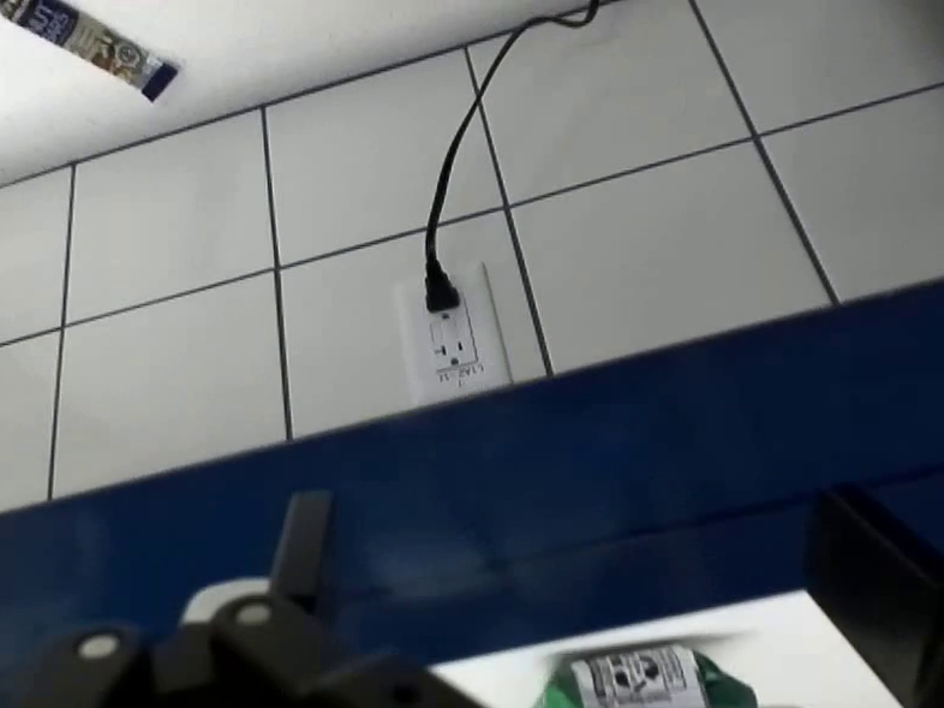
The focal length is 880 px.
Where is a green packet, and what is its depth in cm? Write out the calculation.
Pixel: (663, 680)
Opposite edges: (544, 688), (731, 675)
Size in pixels = sqrt((731 - 544)**2 + (688 - 675)**2) = 187 px
Real size ~ 4.7 cm
Distance from the camera = focal length * real size / size in pixels = 880 * 4.7 / 187 = 22.1 cm
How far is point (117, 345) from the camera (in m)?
0.757
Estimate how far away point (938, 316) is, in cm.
23.1
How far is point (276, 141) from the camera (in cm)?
83.1
